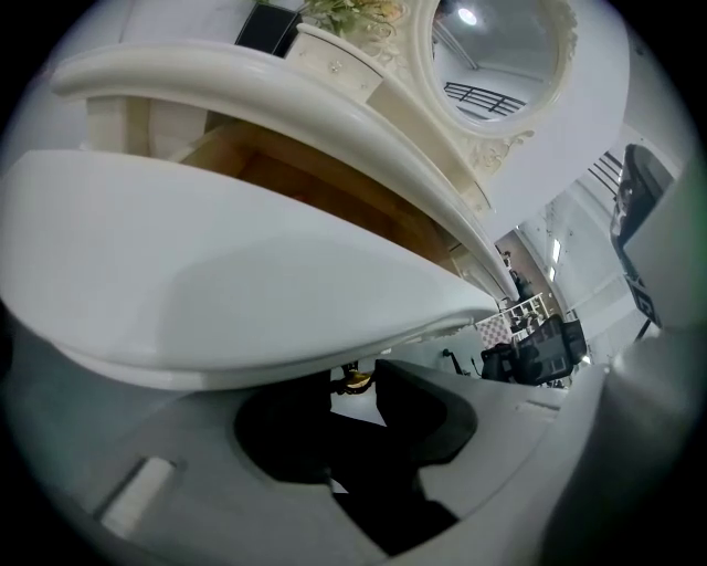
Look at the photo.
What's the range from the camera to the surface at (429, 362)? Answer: 117.2 cm
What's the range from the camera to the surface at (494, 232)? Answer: 78.2 cm
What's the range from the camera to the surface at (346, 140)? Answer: 6.7 cm
